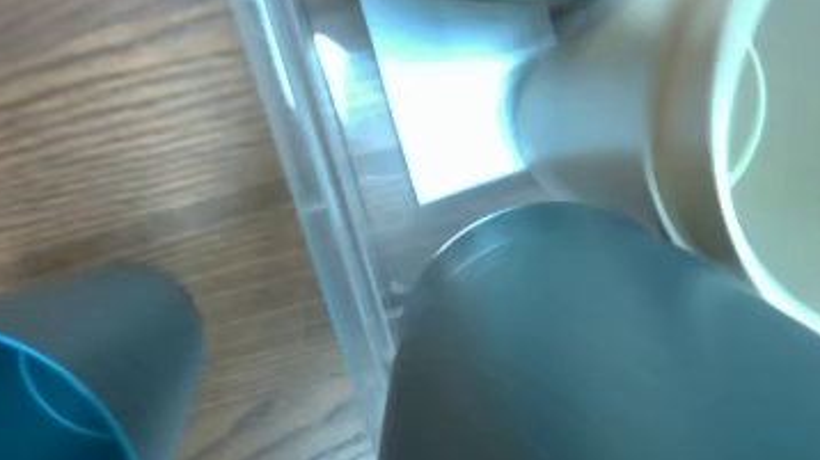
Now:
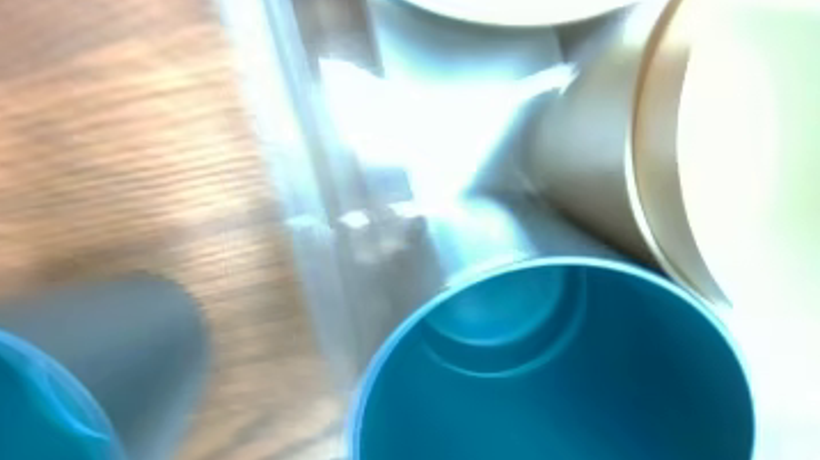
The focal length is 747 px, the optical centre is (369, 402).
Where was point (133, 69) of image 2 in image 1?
[119, 56]
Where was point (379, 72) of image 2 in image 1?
[368, 49]
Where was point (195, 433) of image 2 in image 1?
[193, 427]
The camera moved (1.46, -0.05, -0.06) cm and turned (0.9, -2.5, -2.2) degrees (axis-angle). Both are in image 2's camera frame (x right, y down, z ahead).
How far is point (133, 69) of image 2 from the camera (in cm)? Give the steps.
Match in image 1: (119, 56)
Lens distortion: small
Without the rotation = (119, 56) rotated by (-0.9, 2.5, 2.2) degrees = (169, 66)
Shift in x = 169 − 133 = 36 px
Pixels from centre = 169 − 369 = -200 px
Depth = (focal length × move right − pixels from centre × move ahead) ÷ shift = (747 × 1.46 − (-200) × (-0.06)) ÷ 36 = (1090.62 − 12) ÷ 36 = 1078.62 ÷ 36 = 30.0 cm
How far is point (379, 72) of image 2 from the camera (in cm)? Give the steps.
Match in image 1: (368, 49)
Lens distortion: small
Without the rotation = (368, 49) rotated by (-0.9, 2.5, 2.2) degrees = (414, 64)
Shift in x = 414 − 379 = 35 px
Pixels from centre = 414 − 369 = 45 px
Depth = (focal length × move right − pixels from centre × move ahead) ÷ shift = (747 × 1.46 − 45 × (-0.06)) ÷ 35 = (1090.62 − (-2.7)) ÷ 35 = 1093.32 ÷ 35 = 31.2 cm
